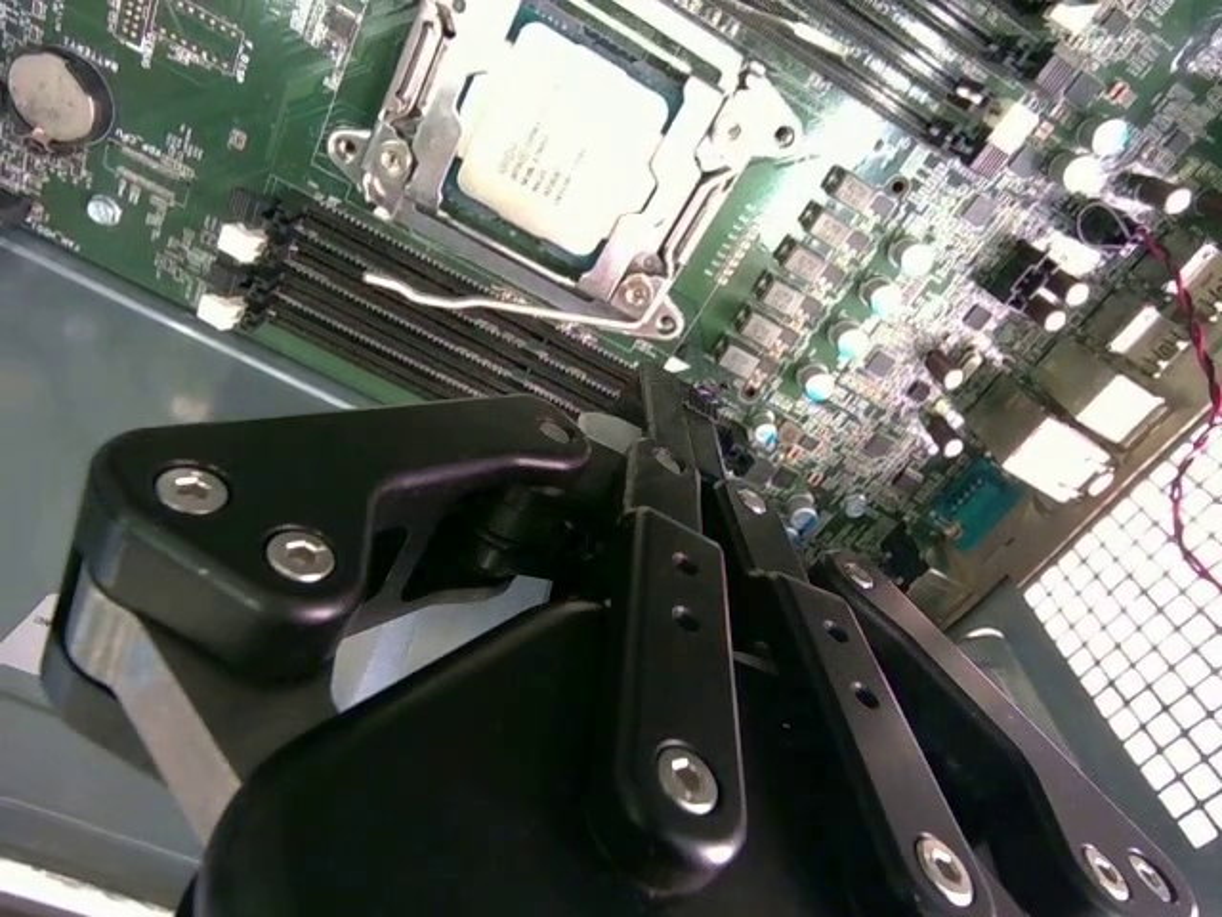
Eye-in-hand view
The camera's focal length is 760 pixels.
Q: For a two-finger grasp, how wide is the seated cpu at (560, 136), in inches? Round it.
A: 2 inches.
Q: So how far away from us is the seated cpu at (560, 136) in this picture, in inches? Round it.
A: 7 inches.
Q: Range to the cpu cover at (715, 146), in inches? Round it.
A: 7 inches.
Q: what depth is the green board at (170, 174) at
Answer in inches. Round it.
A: 8 inches.
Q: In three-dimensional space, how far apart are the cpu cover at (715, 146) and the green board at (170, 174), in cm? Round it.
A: 14 centimetres.
